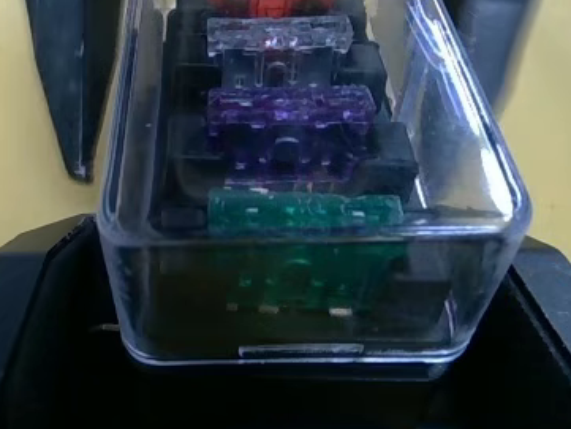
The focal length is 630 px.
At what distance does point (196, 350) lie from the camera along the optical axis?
0.067 metres

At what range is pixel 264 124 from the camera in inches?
2.79

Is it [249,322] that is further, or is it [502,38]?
[502,38]

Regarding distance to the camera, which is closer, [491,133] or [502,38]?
[491,133]

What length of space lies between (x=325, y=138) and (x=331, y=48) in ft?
0.061

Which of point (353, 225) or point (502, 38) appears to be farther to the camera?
point (502, 38)

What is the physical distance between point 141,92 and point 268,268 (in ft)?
0.088

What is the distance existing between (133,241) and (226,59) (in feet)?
0.113

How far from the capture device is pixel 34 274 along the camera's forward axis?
0.066m

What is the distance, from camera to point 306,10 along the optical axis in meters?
0.092

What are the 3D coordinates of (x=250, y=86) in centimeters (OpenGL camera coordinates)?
(-0.5, 1.6, -7.8)

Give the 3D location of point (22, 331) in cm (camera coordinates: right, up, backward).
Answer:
(-2.6, -1.2, -6.0)

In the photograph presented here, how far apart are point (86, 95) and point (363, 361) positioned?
0.057 metres

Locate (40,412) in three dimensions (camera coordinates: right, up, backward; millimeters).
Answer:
(-25, -21, -63)

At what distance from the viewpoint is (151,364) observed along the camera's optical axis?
0.067 metres

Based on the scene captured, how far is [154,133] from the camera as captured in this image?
0.225ft

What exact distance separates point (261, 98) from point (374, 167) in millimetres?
15

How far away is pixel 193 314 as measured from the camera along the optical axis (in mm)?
63

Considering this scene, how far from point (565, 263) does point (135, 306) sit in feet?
0.163

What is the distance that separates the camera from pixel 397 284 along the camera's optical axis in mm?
64

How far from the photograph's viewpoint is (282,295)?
0.208ft
